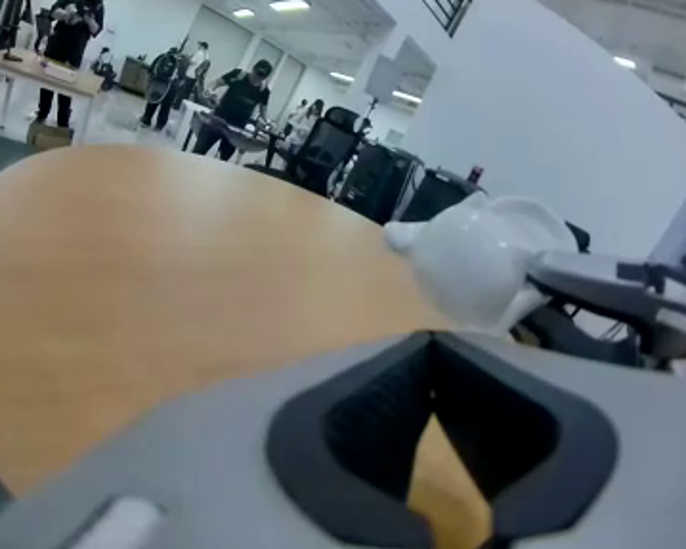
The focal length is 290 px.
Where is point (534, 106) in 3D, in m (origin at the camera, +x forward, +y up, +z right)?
(1.880, 1.440, 1.671)

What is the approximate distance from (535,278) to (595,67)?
295.5 cm

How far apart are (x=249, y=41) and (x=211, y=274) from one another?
212.08 inches

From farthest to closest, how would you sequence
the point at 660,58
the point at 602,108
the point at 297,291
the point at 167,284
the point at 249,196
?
1. the point at 660,58
2. the point at 602,108
3. the point at 249,196
4. the point at 297,291
5. the point at 167,284

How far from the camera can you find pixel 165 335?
0.873 feet

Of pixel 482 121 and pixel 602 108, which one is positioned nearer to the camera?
pixel 602 108

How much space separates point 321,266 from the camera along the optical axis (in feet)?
1.716

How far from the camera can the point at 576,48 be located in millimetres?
1510

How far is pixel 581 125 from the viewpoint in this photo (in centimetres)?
164.3

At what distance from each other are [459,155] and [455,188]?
75.2 centimetres

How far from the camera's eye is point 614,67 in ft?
4.360

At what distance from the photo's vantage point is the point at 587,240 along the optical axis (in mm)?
1728

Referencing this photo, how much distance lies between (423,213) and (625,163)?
1754 mm

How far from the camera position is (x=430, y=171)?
2030 millimetres

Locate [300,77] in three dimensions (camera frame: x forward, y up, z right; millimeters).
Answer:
(4240, 3267, -871)

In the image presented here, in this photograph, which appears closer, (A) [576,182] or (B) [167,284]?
(B) [167,284]

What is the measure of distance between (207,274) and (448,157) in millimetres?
2668

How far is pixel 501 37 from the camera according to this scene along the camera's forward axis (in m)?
1.964

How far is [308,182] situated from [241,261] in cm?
164.7

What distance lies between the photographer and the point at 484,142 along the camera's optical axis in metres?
2.233

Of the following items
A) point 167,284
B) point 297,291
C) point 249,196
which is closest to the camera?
point 167,284

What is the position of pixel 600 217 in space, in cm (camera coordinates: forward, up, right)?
(167.8, 33.9, 200.2)
